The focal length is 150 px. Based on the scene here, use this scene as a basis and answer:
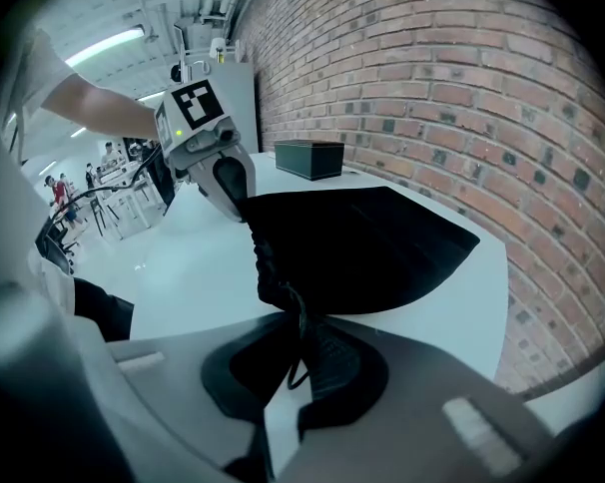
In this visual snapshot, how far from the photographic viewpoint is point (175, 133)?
125mm

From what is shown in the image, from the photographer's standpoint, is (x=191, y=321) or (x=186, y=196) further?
(x=186, y=196)

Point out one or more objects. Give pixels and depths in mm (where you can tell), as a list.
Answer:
- bag (367, 246): 160 mm
- thin cord (302, 319)

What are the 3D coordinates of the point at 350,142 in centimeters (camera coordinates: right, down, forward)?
(19.0, -38.7, 51.1)

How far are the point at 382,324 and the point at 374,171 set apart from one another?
1.729 feet

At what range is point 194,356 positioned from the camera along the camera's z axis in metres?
0.096

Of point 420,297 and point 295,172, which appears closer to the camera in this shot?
point 420,297

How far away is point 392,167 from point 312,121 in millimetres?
478

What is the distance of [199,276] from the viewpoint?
0.466 feet

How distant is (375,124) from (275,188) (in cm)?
40.9

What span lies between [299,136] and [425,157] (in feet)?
2.257

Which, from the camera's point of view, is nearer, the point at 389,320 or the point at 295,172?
the point at 389,320

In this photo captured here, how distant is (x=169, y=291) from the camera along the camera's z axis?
123 mm

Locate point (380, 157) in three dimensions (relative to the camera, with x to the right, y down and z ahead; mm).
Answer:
(265, -284, 437)

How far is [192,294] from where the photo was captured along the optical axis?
125 millimetres

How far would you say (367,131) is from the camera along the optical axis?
43.3cm

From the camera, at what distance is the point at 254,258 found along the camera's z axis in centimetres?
16.5

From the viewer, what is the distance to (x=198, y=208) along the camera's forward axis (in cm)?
26.7
